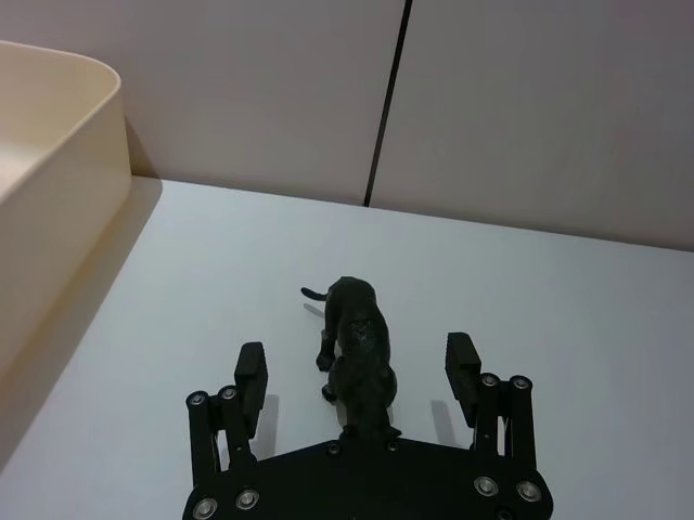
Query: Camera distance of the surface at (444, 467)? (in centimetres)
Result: 10.8 cm
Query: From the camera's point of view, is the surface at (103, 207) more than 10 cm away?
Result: Yes
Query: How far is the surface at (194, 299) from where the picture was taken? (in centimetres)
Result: 23.7 cm
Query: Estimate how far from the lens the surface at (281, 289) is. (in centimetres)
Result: 25.5 cm
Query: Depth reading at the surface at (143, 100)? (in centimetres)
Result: 29.8 cm
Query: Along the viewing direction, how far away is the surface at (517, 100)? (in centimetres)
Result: 29.8 cm
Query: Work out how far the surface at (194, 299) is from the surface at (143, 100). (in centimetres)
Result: 15.9 cm
